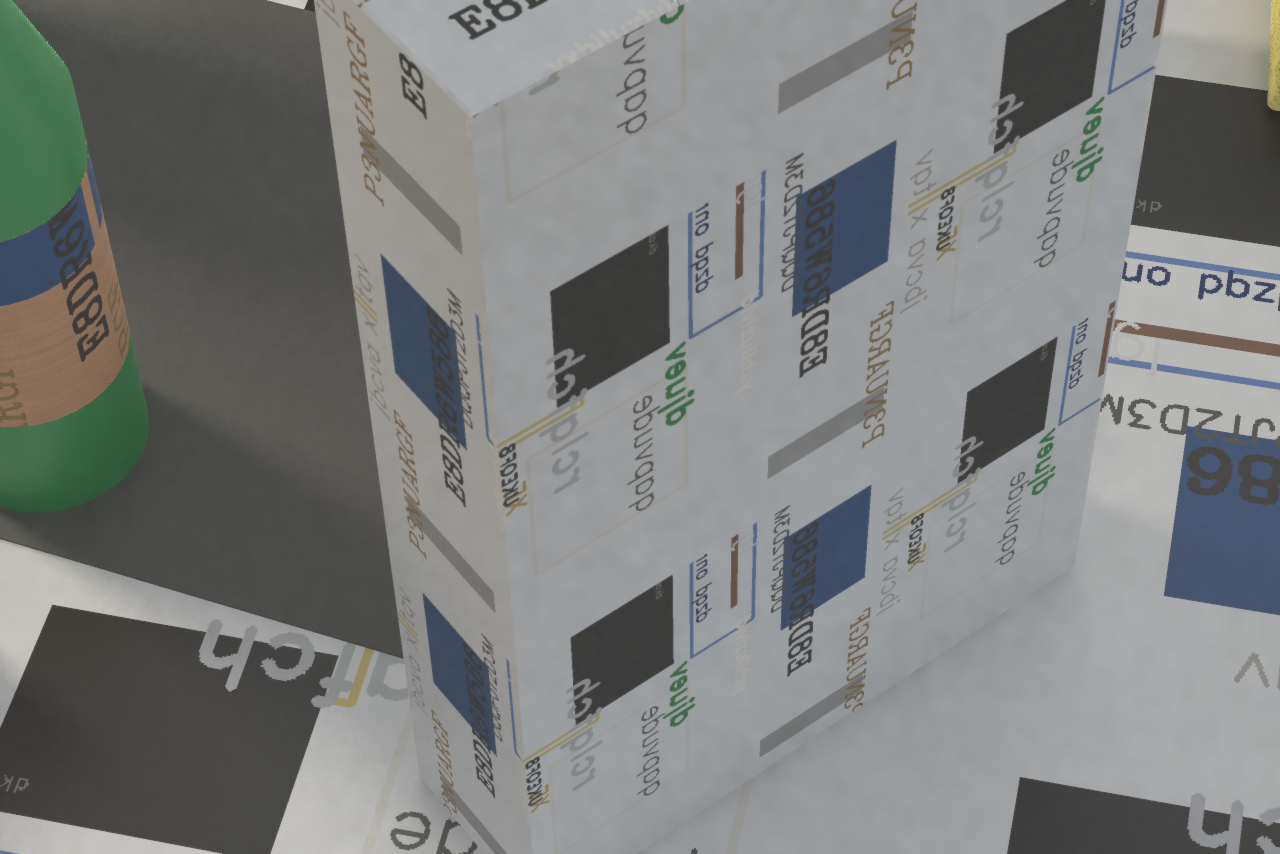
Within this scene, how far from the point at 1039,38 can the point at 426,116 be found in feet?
0.52

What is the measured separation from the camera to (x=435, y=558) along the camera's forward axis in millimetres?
706

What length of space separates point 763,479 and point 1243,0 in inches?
14.71

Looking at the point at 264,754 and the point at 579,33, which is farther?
the point at 264,754

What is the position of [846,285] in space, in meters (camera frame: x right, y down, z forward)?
(0.047, -0.032, 0.678)

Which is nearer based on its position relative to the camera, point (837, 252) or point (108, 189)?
point (837, 252)

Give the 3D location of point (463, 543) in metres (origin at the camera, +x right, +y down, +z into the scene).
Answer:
(-0.040, 0.027, 0.683)

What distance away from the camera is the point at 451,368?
631mm

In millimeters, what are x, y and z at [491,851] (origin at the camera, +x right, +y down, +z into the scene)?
(-39, 113, 792)

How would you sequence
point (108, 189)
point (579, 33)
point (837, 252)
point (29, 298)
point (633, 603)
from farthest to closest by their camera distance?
point (108, 189) → point (29, 298) → point (633, 603) → point (837, 252) → point (579, 33)

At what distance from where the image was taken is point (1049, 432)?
79.1 centimetres

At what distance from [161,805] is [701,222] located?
0.907 feet

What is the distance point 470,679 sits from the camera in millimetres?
731

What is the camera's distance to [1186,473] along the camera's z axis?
878 millimetres

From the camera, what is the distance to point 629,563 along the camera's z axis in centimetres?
69.7

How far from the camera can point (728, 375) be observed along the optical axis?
0.67m

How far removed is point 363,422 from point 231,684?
0.10 meters

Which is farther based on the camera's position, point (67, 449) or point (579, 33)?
point (67, 449)

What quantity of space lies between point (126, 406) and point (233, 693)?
94 mm

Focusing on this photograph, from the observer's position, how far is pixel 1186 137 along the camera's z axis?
0.96m

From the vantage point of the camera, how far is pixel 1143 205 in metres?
0.94

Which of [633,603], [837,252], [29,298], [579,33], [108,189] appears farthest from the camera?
[108,189]

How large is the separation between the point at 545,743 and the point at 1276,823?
8.27 inches
